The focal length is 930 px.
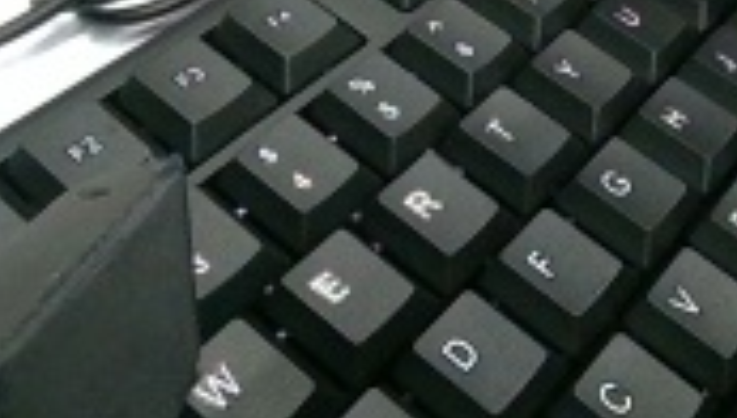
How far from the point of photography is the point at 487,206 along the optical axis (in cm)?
13.3

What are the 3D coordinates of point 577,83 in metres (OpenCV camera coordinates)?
(0.034, -0.021, 0.147)

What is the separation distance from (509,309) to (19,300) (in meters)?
0.074

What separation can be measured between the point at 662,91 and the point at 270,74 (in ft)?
0.210

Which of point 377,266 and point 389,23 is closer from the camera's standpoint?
point 377,266

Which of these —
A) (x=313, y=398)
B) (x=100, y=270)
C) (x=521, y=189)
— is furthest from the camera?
(x=521, y=189)

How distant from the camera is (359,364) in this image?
0.120 meters

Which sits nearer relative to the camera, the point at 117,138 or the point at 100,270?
the point at 100,270

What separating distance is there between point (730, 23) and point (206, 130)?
0.315 feet

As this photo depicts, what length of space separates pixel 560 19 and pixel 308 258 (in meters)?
0.066

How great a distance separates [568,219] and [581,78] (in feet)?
0.083

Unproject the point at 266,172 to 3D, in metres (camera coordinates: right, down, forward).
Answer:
(-0.014, -0.005, 0.133)

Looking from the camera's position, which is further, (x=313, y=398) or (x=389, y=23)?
(x=389, y=23)

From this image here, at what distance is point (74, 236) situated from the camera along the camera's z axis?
0.257ft

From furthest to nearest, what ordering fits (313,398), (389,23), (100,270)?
(389,23)
(313,398)
(100,270)

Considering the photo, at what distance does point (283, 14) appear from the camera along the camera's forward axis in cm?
15.1

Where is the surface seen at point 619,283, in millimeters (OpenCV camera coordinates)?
(36, 11, 129)

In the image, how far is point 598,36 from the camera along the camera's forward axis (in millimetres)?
157

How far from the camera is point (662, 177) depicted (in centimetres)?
13.8

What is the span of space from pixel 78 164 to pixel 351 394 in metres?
0.049

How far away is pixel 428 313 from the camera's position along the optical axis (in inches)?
4.98

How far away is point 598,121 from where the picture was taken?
145 mm

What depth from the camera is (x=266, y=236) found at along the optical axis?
0.436 feet
